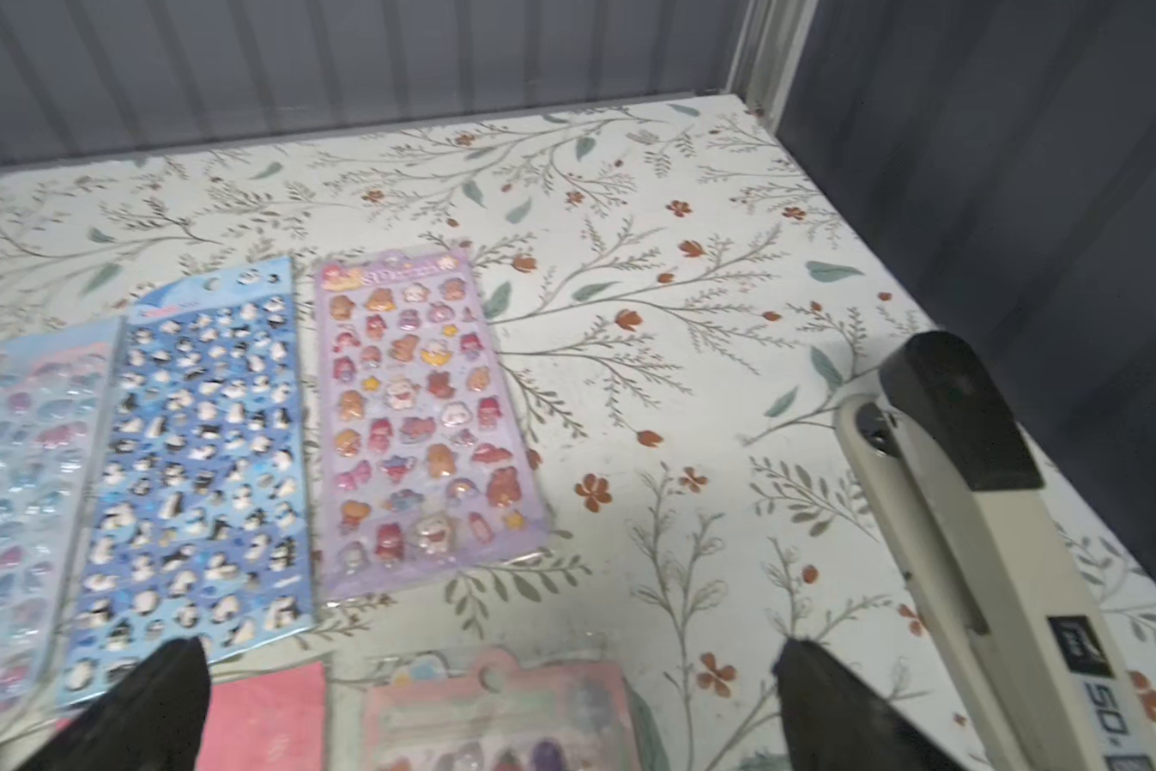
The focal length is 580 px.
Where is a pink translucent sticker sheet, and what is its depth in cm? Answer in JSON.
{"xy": [433, 506], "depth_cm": 25.8}
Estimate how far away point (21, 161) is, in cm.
48.4
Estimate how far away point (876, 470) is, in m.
0.259
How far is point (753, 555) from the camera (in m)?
0.242
